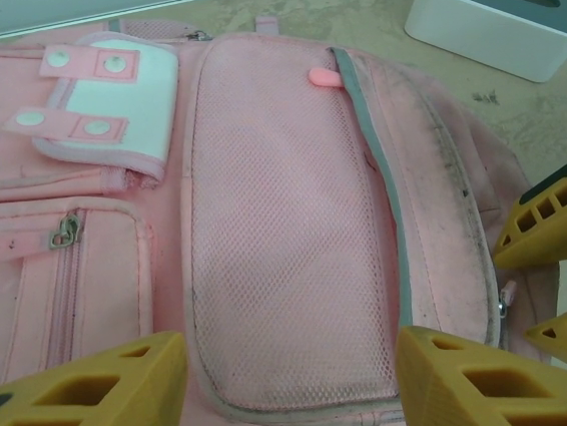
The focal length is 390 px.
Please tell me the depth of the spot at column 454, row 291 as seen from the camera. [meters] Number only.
0.184
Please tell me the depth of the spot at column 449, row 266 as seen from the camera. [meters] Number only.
0.189
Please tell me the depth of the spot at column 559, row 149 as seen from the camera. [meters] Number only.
0.387
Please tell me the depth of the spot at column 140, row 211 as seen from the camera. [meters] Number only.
0.199
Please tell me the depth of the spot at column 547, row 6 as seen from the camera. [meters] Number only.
0.417
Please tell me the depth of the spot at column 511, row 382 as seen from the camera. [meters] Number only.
0.072
